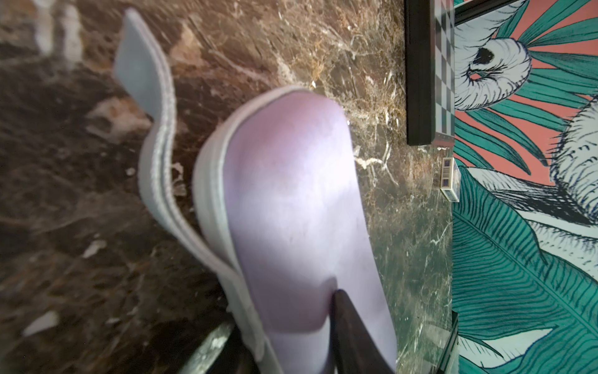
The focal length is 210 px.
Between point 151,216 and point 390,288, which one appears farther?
point 390,288

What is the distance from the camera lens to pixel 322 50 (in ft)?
0.477

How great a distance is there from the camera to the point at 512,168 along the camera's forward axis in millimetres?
501

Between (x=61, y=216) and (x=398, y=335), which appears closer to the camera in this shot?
(x=61, y=216)

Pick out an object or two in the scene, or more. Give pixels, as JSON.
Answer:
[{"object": "lilac shell", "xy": [291, 200]}]

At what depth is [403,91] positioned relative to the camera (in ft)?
0.858

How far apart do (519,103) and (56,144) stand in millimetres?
745

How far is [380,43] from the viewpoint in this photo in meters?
0.212

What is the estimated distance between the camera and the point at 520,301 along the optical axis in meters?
0.494

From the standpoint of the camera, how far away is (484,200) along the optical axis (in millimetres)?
533

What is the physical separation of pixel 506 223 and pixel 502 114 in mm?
244

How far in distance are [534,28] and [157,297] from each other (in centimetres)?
80.1

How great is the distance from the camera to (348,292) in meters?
0.118

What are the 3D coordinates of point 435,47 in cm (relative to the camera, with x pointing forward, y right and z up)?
(25.5, 16.5, 15.9)

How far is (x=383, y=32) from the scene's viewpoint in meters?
0.219

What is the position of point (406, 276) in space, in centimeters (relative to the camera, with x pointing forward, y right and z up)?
(28.0, 13.9, -10.8)

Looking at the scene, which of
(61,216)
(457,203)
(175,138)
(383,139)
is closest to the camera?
(61,216)

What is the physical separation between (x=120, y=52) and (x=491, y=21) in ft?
2.589
